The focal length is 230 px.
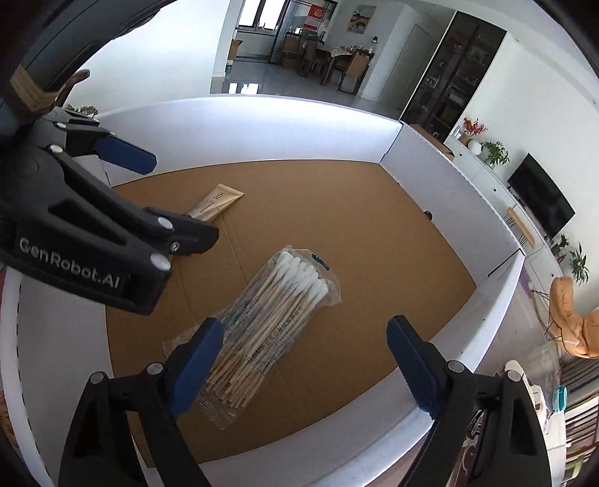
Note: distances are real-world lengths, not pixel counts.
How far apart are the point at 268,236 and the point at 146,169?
0.436 feet

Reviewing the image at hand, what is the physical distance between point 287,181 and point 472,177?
2850 millimetres

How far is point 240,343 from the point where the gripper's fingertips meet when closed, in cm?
5.4

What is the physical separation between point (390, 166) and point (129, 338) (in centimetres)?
43.3

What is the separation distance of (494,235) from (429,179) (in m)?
0.135

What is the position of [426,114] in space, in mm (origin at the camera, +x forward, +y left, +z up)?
(2394, -1708, 1970)

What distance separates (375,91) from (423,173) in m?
4.407

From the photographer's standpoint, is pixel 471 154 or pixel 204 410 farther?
pixel 471 154

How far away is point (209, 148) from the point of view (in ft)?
0.787

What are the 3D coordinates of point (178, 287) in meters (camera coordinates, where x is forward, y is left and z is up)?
(0.167, 0.101, -0.025)

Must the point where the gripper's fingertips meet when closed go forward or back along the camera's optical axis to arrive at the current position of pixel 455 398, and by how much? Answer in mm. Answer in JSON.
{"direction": "back", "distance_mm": 77}

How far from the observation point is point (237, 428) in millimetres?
120

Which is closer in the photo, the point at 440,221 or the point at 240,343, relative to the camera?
the point at 240,343

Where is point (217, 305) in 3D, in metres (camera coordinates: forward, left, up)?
(0.170, 0.067, -0.038)

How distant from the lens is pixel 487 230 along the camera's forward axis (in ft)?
0.799

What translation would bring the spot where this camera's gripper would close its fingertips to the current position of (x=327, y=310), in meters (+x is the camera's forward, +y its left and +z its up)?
(0.067, -0.020, -0.010)

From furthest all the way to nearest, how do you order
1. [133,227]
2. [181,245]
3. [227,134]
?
[227,134] > [181,245] > [133,227]

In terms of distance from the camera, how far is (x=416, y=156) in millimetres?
317

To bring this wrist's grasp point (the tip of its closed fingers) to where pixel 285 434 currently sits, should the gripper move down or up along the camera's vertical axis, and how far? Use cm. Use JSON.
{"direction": "down", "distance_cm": 8.8}

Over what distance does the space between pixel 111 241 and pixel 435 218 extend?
38.0 cm

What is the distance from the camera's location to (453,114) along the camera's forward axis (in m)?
2.051

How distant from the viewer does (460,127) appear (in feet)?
6.751

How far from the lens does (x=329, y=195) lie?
29.5 cm

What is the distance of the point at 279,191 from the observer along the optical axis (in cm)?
27.2

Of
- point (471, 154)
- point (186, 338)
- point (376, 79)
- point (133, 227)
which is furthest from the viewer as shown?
point (376, 79)

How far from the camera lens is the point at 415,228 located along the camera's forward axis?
312 mm

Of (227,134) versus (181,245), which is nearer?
(181,245)
